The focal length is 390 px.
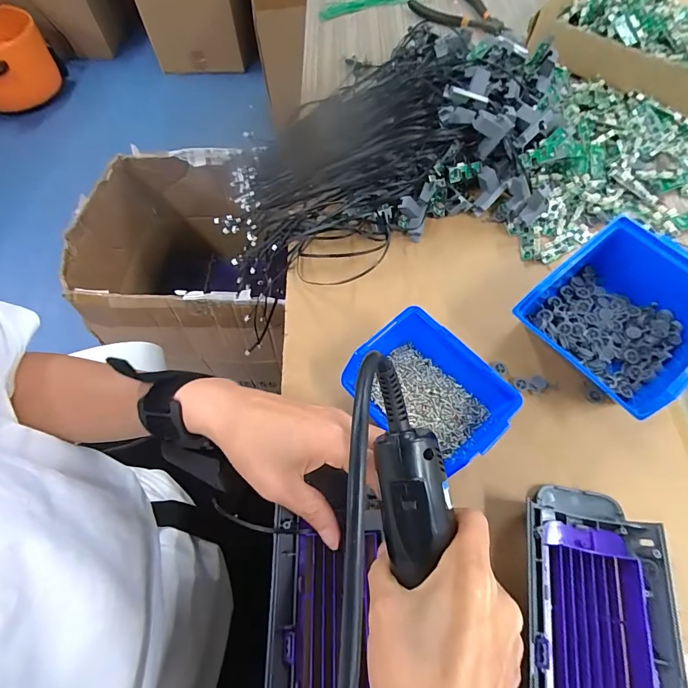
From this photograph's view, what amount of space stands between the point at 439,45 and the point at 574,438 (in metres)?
0.424

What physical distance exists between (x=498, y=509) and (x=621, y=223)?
253 mm

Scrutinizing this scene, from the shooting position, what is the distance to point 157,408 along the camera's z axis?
10.19 inches

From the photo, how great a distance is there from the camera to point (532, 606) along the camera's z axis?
24.6 centimetres

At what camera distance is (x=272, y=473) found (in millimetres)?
244

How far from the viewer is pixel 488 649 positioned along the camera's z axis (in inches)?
6.71

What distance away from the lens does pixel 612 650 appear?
243 millimetres

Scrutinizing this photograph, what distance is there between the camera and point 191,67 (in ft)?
5.703

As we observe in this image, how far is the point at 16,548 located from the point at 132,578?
0.341 ft

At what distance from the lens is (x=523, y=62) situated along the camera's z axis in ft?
1.329

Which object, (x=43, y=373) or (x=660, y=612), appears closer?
(x=660, y=612)

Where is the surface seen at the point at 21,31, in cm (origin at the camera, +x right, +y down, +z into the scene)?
(-135.9, -131.7, 166.3)

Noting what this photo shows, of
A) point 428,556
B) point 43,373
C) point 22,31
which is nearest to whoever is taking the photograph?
point 428,556

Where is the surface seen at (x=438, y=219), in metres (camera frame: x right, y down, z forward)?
(0.099, -0.131, 0.412)

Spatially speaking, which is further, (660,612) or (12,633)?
(660,612)

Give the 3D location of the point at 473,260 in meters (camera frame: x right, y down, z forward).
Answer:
(0.131, -0.084, 0.399)

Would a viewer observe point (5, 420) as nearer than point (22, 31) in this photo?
Yes

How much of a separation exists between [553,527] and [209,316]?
0.569 metres

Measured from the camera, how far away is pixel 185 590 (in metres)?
0.350

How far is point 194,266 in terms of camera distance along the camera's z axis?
101.2 centimetres

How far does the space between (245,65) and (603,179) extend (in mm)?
1706

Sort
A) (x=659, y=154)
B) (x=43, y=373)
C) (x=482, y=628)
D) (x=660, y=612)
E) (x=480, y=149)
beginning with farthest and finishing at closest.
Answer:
(x=659, y=154), (x=480, y=149), (x=43, y=373), (x=660, y=612), (x=482, y=628)

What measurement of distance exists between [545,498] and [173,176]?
88.2 cm
